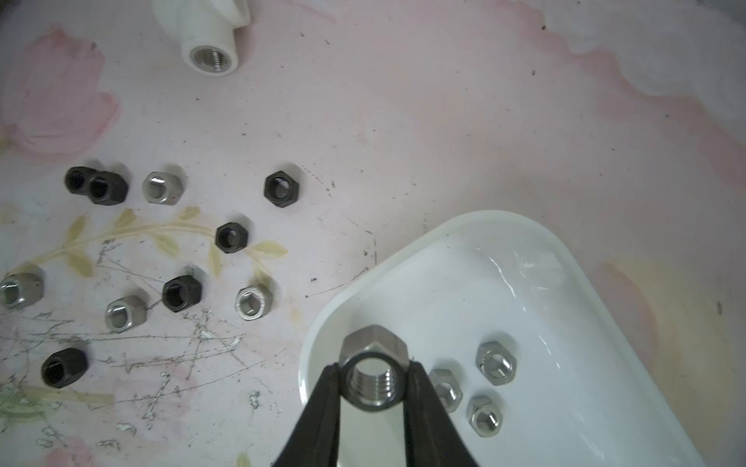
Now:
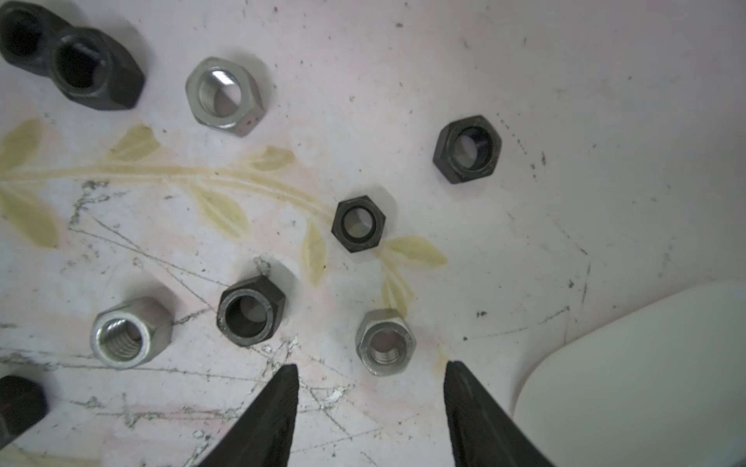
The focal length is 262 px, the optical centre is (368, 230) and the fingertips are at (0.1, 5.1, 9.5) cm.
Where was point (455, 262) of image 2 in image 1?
[293, 251]
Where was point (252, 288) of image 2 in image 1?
[177, 279]
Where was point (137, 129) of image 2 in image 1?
[126, 211]
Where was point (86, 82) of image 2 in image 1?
[102, 194]
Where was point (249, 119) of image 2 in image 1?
[173, 196]
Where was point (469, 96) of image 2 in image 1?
[285, 160]
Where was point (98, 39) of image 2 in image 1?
[105, 175]
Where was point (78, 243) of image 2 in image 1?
[101, 272]
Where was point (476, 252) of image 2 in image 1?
[304, 243]
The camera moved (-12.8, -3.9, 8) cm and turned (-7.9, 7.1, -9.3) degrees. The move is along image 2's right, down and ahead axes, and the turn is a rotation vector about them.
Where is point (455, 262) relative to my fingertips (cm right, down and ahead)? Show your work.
Match in image 1: (293, 251)
Lens distortion: small
Without the rotation = (293, 251) rotated by (7.9, -7.1, 9.3) degrees = (257, 199)
Parallax in x = 257 - 455 = -198 px
Pixels from centre = 257 - 368 = -111 px
Depth = (focal length * move right - pixels from centre * move ahead) / parallax = (262 * (-12.8) - (-111) * 8) / (-198) = (-3353.6 - (-888)) / (-198) = -2465.6 / (-198) = 12.5 cm
Right of the camera = (x - centre x) * depth / focal length = (455 - 368) * 12.5 / 262 = 4.2 cm
Down from the camera = (y - centre y) * depth / focal length = (262 - 230) * 12.5 / 262 = 1.5 cm
Offset = (right, down, depth) - fingertips = (4.2, 1.5, 12.5) - (0.1, 5.1, 9.5) = (4.1, -3.6, 3.0) cm
Between the fingers? no
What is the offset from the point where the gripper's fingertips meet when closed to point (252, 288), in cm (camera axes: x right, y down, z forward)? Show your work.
Match in image 1: (177, 279)
Lens distortion: small
Without the rotation = (177, 279) rotated by (7.9, -7.1, 9.3) degrees = (121, 208)
Parallax in x = 121 - 252 = -131 px
Pixels from centre = 121 - 368 = -247 px
Depth = (focal length * move right - pixels from centre * move ahead) / parallax = (262 * (-12.8) - (-247) * 8) / (-131) = (-3353.6 - (-1976)) / (-131) = -1377.6 / (-131) = 10.5 cm
Right of the camera = (x - centre x) * depth / focal length = (252 - 368) * 10.5 / 262 = -4.6 cm
Down from the camera = (y - centre y) * depth / focal length = (288 - 230) * 10.5 / 262 = 2.3 cm
Offset = (right, down, depth) - fingertips = (-4.6, 2.3, 10.5) - (0.1, 5.1, 9.5) = (-4.7, -2.8, 1.0) cm
Between the fingers? no
